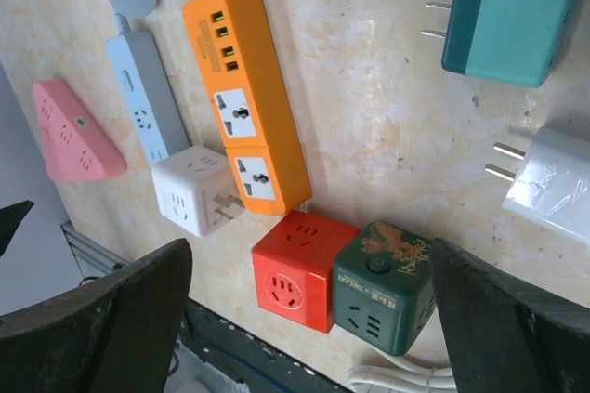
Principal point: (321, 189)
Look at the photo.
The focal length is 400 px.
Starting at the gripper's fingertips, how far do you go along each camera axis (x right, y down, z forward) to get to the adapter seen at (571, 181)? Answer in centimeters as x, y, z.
(11.3, -2.4, 2.4)

